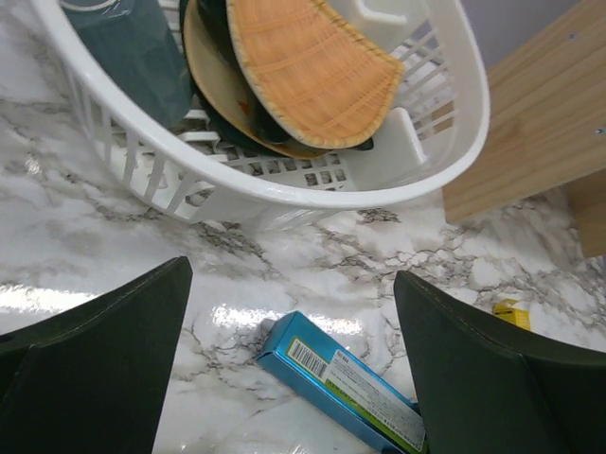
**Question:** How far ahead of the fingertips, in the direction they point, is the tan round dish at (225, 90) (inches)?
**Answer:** About 9.5 inches.

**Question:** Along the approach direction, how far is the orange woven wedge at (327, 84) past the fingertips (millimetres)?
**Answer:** About 299 millimetres.

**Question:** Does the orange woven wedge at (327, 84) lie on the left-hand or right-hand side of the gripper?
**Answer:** Right.

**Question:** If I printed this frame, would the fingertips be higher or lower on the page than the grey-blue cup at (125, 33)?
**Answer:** Lower.

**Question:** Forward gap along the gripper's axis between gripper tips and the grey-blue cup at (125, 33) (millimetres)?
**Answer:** About 164 millimetres.

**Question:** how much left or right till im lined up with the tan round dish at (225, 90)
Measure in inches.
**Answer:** 2.7 inches to the left.

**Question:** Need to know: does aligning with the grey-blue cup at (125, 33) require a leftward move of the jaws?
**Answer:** Yes.

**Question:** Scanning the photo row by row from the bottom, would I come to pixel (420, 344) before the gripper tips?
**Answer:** Yes.

